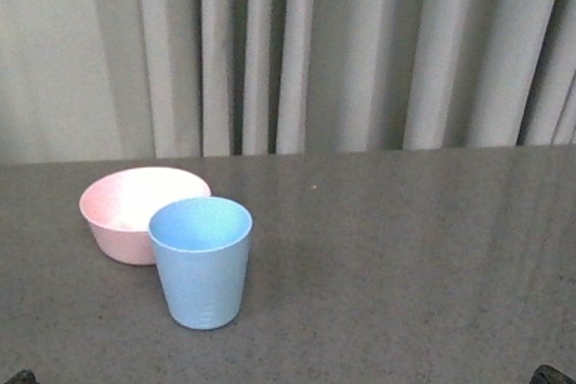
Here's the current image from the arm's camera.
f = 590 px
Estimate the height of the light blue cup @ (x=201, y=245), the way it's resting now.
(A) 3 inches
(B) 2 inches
A
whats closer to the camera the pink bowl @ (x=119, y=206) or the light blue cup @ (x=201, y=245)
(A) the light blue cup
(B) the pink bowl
A
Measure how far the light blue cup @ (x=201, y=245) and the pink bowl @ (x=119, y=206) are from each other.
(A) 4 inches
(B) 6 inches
B
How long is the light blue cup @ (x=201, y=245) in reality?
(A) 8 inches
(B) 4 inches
B
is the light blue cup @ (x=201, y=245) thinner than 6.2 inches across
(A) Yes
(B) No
A
